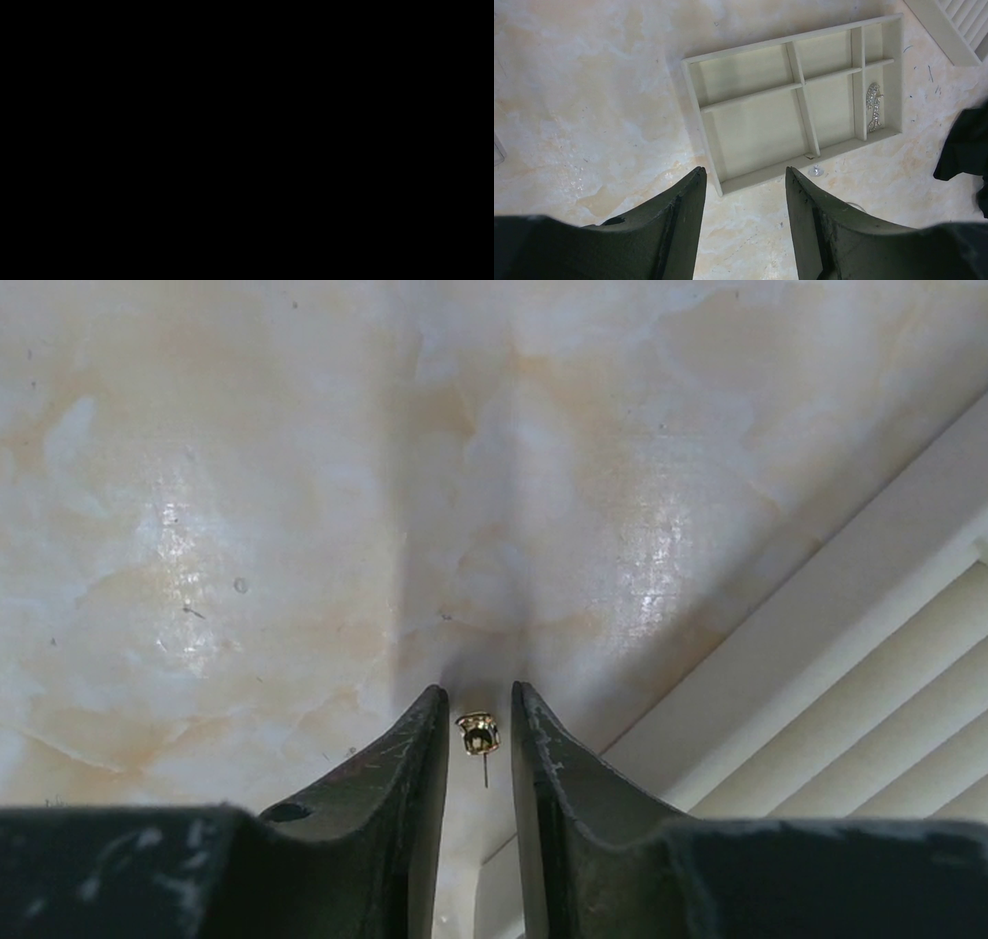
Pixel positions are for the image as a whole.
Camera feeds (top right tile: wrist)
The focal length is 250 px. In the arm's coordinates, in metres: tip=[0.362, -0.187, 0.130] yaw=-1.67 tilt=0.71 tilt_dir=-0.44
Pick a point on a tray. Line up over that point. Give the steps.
Tray: pixel (695, 99)
Where the gripper would land: (714, 136)
Error right in the image ~ -0.020 m
Error up in the image ~ 0.039 m
Image right, in the arm's axes = (cos(yaw), sin(yaw)) = (cos(-1.67), sin(-1.67)) = (-0.099, -0.995)
Image up, in the arm's axes = (-sin(yaw), cos(yaw)) = (0.995, -0.099)
Move = error right * image right + error up * image up = -0.020 * (-0.099, -0.995) + 0.039 * (0.995, -0.099) = (0.041, 0.016) m
Target = tip + move = (0.362, -0.187) + (0.041, 0.016) = (0.403, -0.171) m
Distance to move = sqrt(0.041**2 + 0.016**2) = 0.044 m
Lined up to begin with (within 0.02 m)? 0.044 >= 0.02, so no
